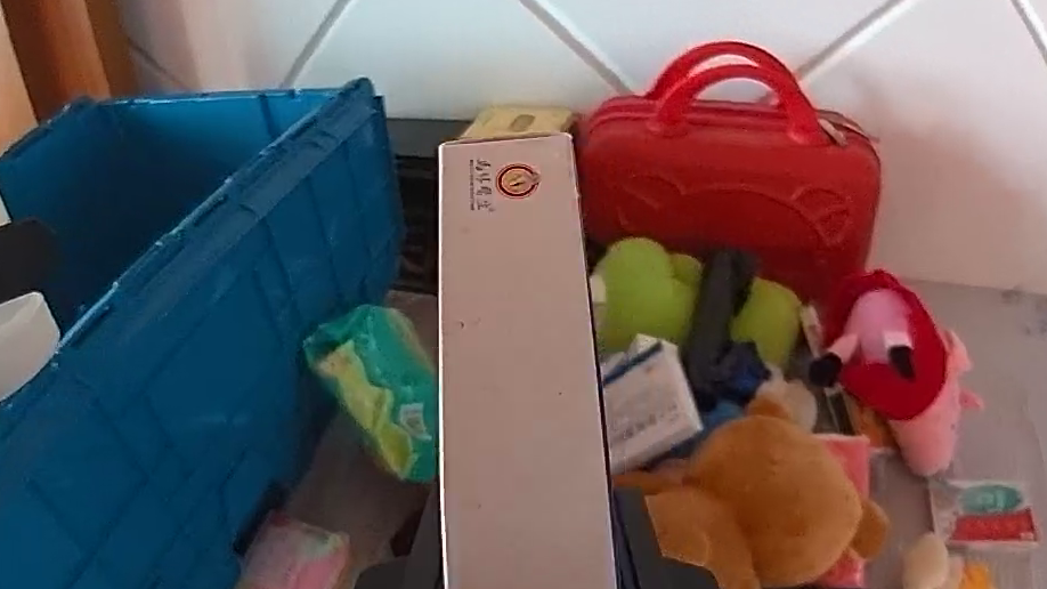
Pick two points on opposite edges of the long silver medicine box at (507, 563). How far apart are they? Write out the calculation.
Real span ≈ 2.3 cm
Edge pixels: (442, 568), (615, 556)
Apparent span = sqrt((615 - 442)^2 + (568 - 556)^2) = 173 px
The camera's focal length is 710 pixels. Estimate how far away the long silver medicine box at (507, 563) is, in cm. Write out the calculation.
Distance from the camera = focal length * real span / apparent span = 710 * 2.3 / 173 = 9.4 cm
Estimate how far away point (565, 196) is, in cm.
11.7
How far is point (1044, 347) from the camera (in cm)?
69.3
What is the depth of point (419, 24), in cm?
74.1
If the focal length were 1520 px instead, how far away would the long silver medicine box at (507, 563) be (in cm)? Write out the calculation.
Distance from the camera = focal length * real span / apparent span = 1520 * 2.3 / 173 = 20.2 cm
